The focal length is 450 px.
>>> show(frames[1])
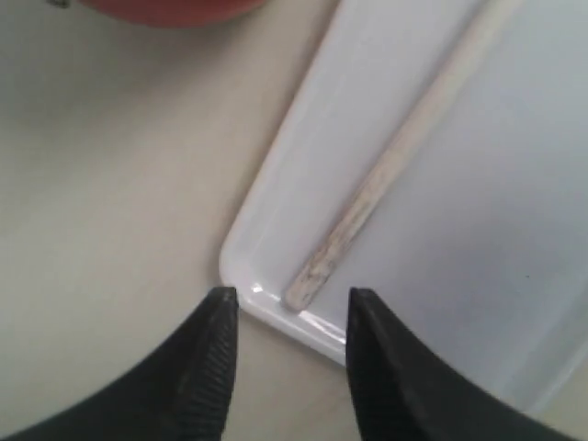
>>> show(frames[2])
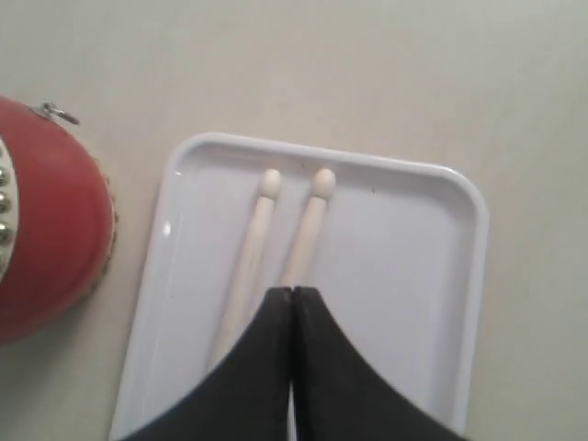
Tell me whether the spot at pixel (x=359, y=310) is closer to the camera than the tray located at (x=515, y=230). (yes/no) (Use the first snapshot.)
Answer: Yes
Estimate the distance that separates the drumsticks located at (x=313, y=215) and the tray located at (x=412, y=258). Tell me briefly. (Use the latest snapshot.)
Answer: Around 0.06 meters.
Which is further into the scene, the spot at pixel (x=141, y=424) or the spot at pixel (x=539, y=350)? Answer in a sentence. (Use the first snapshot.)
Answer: The more distant is the spot at pixel (x=539, y=350).
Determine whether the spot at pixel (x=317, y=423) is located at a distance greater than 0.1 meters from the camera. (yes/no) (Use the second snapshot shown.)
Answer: No
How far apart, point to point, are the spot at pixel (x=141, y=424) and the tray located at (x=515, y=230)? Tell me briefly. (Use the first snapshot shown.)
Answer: 0.22 meters or so.
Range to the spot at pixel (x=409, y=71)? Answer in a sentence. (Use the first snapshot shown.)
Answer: It's 0.23 meters away.
